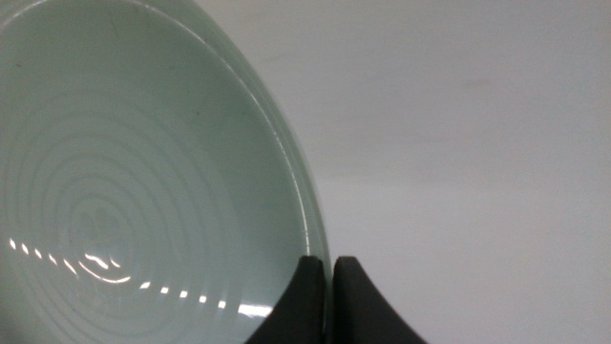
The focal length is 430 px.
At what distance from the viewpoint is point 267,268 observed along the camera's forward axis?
13.8 centimetres

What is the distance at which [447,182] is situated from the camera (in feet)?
0.815

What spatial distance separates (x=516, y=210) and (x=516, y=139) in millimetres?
39

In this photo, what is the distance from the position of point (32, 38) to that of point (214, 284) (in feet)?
0.320

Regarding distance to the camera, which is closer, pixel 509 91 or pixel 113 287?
pixel 113 287

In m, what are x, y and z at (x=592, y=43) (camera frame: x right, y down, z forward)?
(0.149, -0.066, 0.225)

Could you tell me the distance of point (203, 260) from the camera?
14.1 cm

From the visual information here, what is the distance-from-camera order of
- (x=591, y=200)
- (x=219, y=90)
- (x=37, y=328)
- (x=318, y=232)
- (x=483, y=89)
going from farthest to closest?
(x=318, y=232)
(x=483, y=89)
(x=591, y=200)
(x=37, y=328)
(x=219, y=90)

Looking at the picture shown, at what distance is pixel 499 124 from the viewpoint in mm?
240

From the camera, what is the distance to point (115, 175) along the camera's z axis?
0.142 meters

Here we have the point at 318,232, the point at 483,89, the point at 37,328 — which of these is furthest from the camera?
the point at 318,232

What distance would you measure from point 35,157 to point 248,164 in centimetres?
7.4

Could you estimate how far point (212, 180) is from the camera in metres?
0.136

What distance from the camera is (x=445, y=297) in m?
0.246

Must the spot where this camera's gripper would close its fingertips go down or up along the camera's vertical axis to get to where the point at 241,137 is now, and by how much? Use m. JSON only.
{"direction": "up", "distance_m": 0.042}

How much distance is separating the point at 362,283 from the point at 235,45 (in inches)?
9.64

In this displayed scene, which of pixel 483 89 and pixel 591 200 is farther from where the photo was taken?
pixel 483 89

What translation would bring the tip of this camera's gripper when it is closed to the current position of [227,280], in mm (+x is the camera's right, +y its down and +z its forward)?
(-32, 4, 22)

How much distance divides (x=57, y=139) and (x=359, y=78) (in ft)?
0.584

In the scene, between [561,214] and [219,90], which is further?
[561,214]

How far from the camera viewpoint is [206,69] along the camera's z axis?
0.434 ft

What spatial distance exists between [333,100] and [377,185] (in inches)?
2.41

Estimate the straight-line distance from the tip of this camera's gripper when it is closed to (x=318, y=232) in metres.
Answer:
0.157

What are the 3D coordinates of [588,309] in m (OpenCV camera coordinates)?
(0.144, 0.070, 0.220)

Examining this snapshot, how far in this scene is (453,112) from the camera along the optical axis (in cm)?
24.9

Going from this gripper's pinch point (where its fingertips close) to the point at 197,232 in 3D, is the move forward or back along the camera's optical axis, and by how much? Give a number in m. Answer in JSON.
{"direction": "forward", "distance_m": 0.022}

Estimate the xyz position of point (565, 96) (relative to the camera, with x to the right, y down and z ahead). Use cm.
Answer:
(13.7, -3.9, 22.8)
